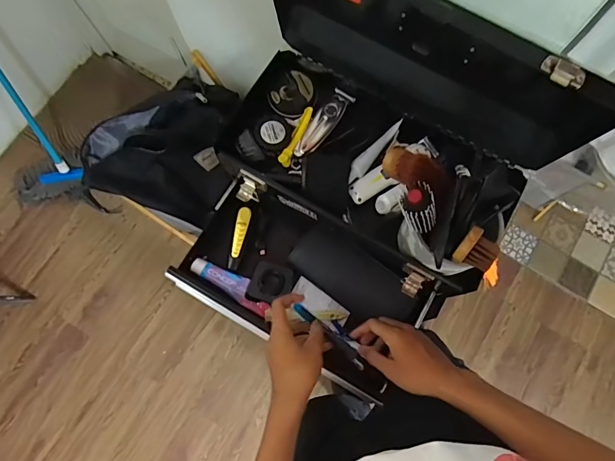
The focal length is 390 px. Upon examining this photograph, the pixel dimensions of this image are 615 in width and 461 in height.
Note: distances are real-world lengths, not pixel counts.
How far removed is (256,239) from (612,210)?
1497 mm

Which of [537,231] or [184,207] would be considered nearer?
[184,207]

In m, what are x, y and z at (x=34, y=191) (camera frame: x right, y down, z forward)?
(-1.082, -0.153, 1.617)

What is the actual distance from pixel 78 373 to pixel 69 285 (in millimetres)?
336

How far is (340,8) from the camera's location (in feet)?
2.071

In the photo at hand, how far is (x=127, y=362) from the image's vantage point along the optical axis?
4.949 feet

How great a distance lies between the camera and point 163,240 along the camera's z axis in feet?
5.174

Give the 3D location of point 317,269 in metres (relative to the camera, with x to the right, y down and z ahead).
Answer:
(0.018, 0.068, 0.690)

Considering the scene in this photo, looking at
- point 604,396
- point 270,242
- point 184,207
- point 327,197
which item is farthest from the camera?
point 604,396

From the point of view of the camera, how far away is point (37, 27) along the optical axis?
1603mm

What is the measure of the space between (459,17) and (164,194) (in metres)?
0.825

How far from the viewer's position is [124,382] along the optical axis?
149.6 centimetres

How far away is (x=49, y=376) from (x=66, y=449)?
267 mm

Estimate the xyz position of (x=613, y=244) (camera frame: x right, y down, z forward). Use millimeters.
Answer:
(1180, 54, 1469)

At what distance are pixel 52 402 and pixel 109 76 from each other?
1312mm

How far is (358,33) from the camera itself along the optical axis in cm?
63.2

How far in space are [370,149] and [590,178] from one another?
0.897 metres

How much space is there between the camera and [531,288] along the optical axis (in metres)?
1.466

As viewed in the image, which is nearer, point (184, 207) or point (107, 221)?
point (184, 207)

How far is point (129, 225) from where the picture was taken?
5.182 ft

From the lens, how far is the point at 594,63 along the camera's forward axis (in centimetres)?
81.9

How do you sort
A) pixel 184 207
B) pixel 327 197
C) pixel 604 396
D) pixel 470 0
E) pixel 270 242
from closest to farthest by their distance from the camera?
1. pixel 470 0
2. pixel 327 197
3. pixel 270 242
4. pixel 184 207
5. pixel 604 396

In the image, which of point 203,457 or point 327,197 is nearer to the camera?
point 327,197
